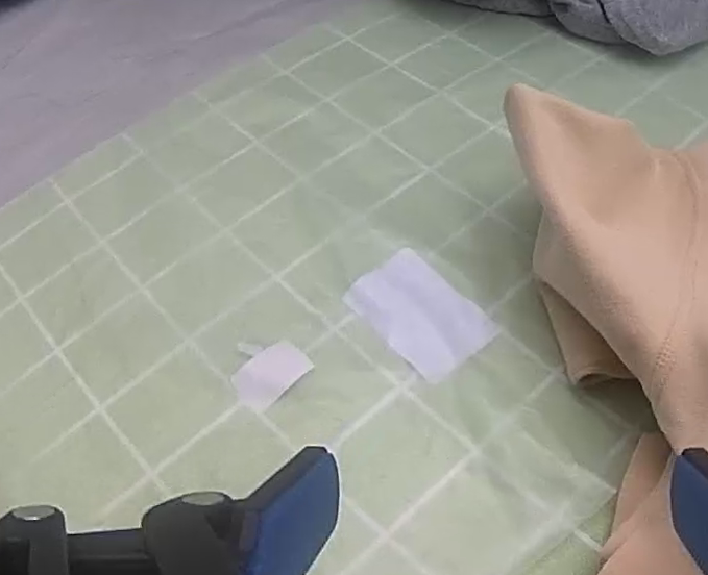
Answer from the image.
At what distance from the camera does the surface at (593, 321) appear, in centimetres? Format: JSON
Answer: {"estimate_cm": 26.4}
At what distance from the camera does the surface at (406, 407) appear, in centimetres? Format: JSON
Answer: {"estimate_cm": 28.6}
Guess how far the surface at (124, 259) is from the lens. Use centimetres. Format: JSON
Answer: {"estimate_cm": 34.0}
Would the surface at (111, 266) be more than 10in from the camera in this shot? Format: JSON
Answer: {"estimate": true}
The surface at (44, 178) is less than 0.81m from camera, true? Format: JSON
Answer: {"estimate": true}
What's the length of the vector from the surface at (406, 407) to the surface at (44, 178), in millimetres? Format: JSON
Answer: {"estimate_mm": 226}
